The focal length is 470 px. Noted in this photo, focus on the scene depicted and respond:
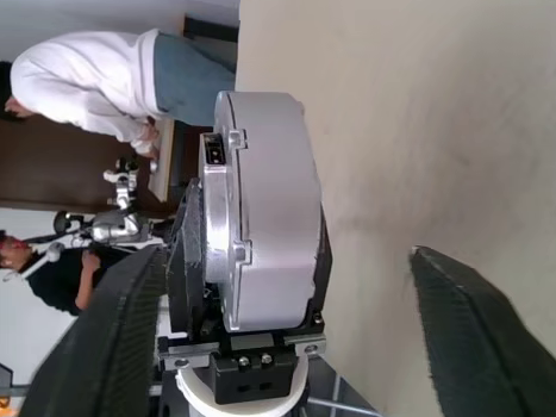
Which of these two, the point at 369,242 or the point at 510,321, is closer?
the point at 510,321

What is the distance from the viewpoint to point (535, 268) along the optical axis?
0.193 metres

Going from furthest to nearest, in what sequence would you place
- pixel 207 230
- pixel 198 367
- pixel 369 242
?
pixel 369 242
pixel 198 367
pixel 207 230

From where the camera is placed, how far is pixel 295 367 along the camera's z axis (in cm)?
20.6

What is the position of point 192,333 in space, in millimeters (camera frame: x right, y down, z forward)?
(-34, 50, 189)

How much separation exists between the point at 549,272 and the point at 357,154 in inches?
6.31

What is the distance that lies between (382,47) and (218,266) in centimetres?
21.6

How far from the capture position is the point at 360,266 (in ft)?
1.043

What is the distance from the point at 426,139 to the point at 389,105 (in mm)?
45

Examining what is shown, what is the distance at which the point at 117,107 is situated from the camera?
1284mm

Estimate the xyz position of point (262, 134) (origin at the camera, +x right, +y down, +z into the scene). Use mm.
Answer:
(-5, -23, 142)

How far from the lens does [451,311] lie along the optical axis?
0.294 feet

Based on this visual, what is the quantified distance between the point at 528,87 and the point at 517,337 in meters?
0.152

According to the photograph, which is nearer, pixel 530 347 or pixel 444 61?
pixel 530 347

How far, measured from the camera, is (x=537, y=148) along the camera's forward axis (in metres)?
0.193

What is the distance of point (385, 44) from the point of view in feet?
0.984

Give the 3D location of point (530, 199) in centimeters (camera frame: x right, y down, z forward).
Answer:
(10.0, -0.4, 19.6)

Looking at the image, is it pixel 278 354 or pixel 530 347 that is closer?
pixel 530 347

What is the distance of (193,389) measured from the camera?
0.202 m

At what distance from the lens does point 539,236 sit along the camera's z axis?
191mm

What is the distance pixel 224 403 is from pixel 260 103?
0.122 meters

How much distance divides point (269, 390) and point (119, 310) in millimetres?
137

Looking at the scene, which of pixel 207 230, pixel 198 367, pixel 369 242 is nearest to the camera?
pixel 207 230
